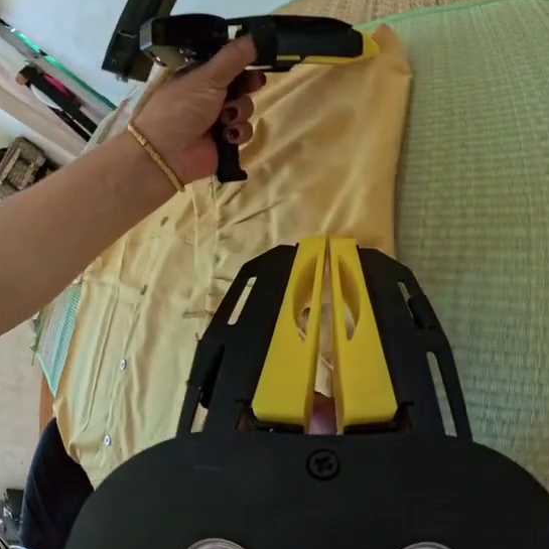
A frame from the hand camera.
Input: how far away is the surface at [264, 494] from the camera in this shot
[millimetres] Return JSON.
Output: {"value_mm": 45}
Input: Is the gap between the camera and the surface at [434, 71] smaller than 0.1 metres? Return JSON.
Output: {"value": false}
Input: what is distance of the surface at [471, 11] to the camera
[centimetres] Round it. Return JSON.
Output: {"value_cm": 17}
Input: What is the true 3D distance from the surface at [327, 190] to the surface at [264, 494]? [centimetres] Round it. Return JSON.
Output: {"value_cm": 20}
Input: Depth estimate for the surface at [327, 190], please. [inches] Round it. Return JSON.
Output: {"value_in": 8}
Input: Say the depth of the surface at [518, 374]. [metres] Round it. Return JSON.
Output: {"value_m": 0.10}
